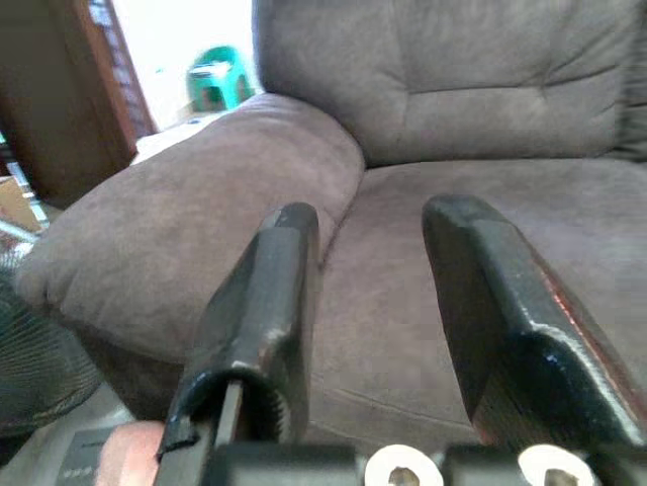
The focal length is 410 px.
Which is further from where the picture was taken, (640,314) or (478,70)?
(478,70)

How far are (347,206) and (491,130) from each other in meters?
0.313

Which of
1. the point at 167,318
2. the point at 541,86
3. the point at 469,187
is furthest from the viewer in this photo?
the point at 541,86

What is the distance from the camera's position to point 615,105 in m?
0.702

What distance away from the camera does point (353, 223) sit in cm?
56.8

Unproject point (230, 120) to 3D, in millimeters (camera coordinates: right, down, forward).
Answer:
(-148, -179, 652)

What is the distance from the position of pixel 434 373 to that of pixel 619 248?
25.7cm

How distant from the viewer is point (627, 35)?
0.676 m

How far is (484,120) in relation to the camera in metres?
0.713

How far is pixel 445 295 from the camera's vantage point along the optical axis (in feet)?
0.282

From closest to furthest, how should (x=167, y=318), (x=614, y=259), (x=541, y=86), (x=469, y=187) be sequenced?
(x=167, y=318), (x=614, y=259), (x=469, y=187), (x=541, y=86)

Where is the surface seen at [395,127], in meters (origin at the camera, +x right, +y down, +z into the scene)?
(0.131, -0.192, 0.741)

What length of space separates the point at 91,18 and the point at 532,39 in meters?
1.122

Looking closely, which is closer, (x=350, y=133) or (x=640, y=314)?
(x=640, y=314)

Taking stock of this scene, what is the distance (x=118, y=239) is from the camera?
355 millimetres

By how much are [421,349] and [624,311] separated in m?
0.195

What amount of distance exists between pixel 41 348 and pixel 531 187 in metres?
0.723

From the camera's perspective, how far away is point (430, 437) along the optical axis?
0.371 metres

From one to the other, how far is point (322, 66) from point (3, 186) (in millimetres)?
821

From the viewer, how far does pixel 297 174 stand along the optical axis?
52.8 centimetres

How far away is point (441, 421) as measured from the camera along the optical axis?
14.44 inches

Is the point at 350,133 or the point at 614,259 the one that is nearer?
the point at 614,259

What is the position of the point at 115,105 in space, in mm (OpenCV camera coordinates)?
(-625, -381, 1221)
